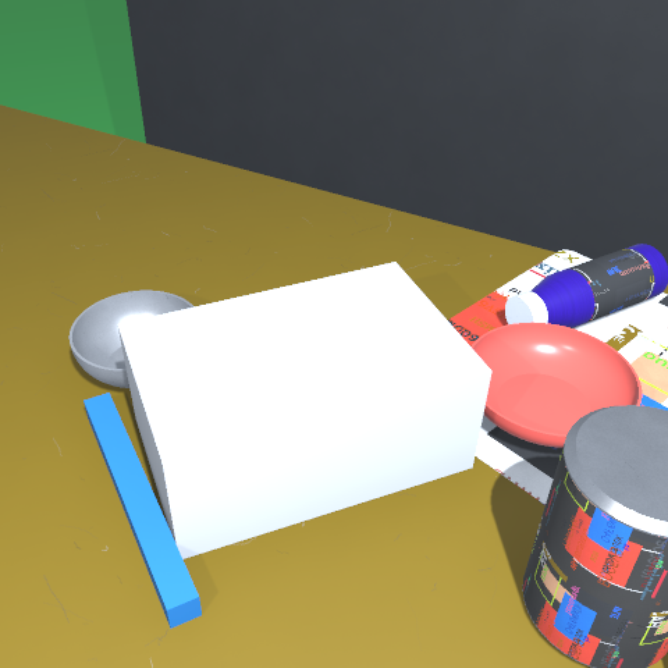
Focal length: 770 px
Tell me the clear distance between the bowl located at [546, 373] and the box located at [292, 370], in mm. 15
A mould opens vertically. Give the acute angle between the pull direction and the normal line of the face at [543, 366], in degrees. 26
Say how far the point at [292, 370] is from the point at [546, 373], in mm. 204
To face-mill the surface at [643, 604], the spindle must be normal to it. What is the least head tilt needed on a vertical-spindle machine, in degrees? 90
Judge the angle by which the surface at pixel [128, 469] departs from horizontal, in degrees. 0
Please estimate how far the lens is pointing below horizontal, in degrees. 39
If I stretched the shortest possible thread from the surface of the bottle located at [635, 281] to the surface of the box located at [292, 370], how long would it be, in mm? 91
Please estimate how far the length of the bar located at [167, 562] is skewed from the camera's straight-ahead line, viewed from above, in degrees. 29
